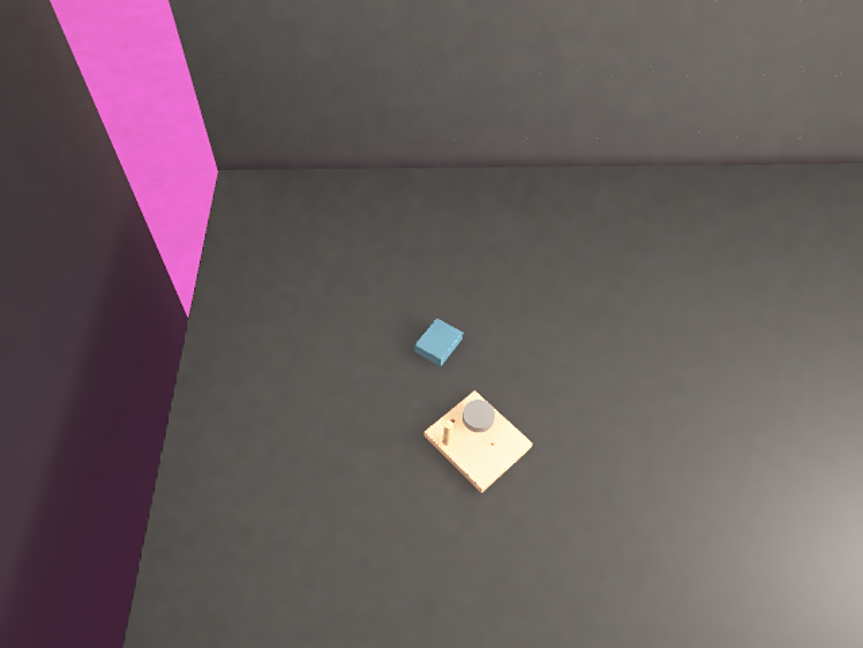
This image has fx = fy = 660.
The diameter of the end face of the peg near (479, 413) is 3.8 cm.
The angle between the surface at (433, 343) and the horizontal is 0°.
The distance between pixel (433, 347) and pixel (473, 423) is 11.7 cm.
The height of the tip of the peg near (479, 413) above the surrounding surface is 1.2 cm.
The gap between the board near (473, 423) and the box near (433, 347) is 5.6 cm.
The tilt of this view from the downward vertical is 36°.
